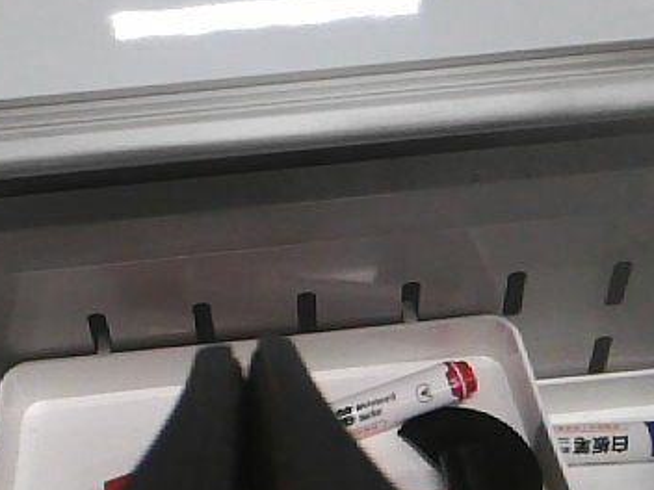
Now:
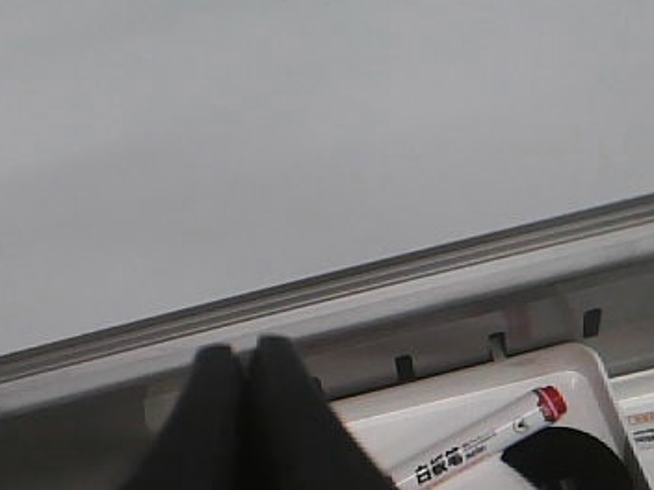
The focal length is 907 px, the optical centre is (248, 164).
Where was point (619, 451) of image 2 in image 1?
[529, 440]
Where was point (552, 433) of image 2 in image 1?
[459, 412]
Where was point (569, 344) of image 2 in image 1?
[488, 316]
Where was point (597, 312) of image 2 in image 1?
[521, 277]
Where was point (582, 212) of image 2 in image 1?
[522, 51]
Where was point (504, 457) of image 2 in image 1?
[403, 430]
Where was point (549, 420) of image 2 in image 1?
[456, 395]
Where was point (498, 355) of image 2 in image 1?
[410, 317]
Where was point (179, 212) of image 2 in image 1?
out of view
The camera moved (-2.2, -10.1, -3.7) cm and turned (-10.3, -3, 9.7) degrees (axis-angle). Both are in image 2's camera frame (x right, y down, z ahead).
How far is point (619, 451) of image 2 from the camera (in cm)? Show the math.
In image 1: (529, 440)
Lens distortion: small
Corrected for the turn = (529, 440) rotated by (10.3, 3, -9.7) degrees = (600, 220)
Parallax in y = 220 − 451 = -231 px
Pixels from centre = 220 − 164 = 56 px
Depth = (focal length × move down − pixels from centre × move ahead) / parallax = (907 × (-10.1) − 56 × (-3.7)) / (-231) = (-9160.7 − (-207.2)) / (-231) = -8953.5 / (-231) = 38.8 cm
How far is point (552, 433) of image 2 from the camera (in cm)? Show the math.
In image 1: (459, 412)
Lens distortion: small
Corrected for the turn = (459, 412) rotated by (10.3, 3, -9.7) degrees = (528, 204)
Parallax in y = 204 − 433 = -229 px
Pixels from centre = 204 − 164 = 40 px
Depth = (focal length × move down − pixels from centre × move ahead) / parallax = (907 × (-10.1) − 40 × (-3.7)) / (-229) = (-9160.7 − (-148)) / (-229) = -9012.7 / (-229) = 39.4 cm
